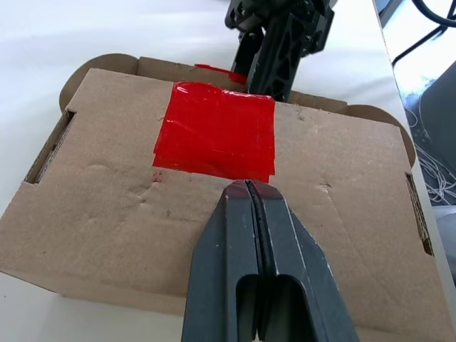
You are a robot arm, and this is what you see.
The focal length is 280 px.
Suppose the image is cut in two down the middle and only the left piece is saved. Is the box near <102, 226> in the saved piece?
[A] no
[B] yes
B
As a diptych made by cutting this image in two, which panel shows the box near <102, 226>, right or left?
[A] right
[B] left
B
